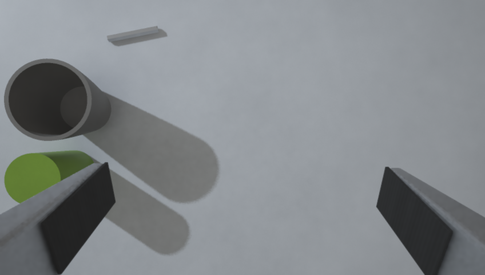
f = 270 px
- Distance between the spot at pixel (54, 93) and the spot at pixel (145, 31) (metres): 0.082
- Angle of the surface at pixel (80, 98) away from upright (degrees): 90
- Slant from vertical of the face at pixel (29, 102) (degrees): 7
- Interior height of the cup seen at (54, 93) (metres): 0.044
